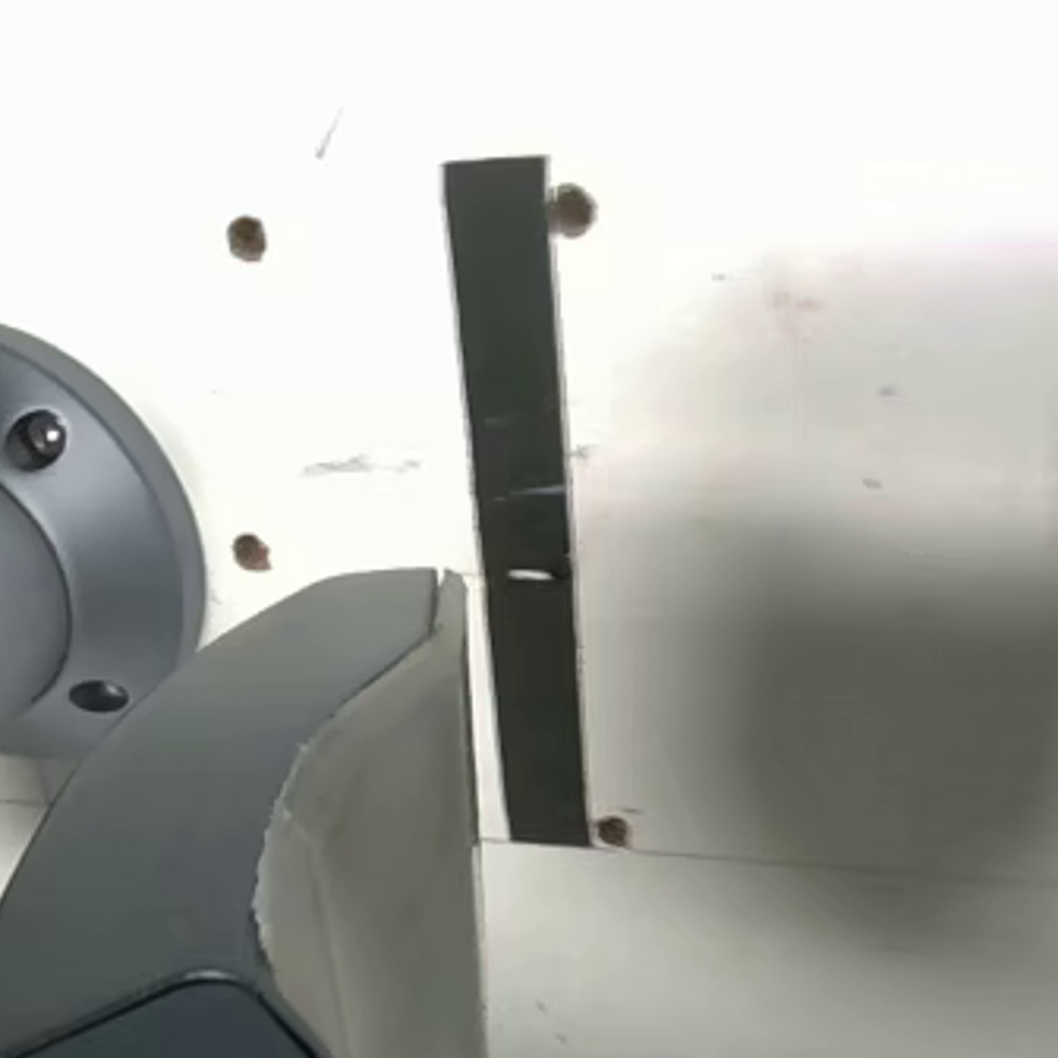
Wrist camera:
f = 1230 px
Prompt: Tell me how far into the scene the narrow black strip sits, measured from the camera. (in millimetres) No need to be exact. Number only.
Response: 249

Prompt: Sanity check: how long is the narrow black strip really? (in millimetres) No need to be exact. Number only.
Response: 149

Prompt: Not the length, the width: how wide is the narrow black strip? (in millimetres) No need to be exact. Number only.
Response: 20

